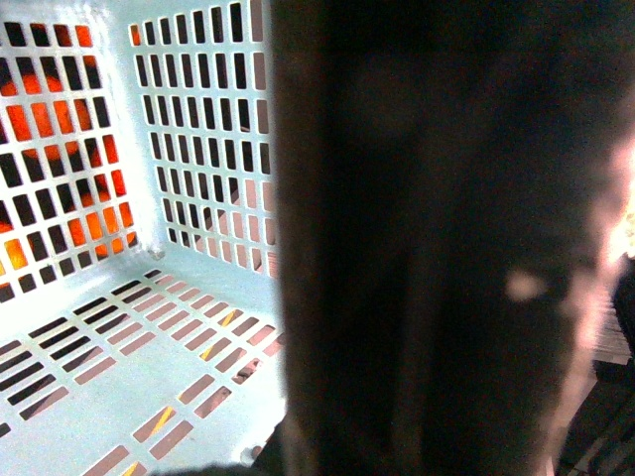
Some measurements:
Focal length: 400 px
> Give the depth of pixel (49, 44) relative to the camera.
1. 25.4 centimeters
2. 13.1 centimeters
1. 25.4 centimeters
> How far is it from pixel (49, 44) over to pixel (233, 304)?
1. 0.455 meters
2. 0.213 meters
2. 0.213 meters
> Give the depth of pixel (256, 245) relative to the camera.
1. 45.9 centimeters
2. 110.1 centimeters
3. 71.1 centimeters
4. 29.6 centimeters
4. 29.6 centimeters
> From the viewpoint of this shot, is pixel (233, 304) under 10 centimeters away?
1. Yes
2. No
2. No
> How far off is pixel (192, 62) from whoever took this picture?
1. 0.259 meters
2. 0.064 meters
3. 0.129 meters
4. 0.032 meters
1. 0.259 meters
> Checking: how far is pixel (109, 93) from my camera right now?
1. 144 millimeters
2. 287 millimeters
2. 287 millimeters
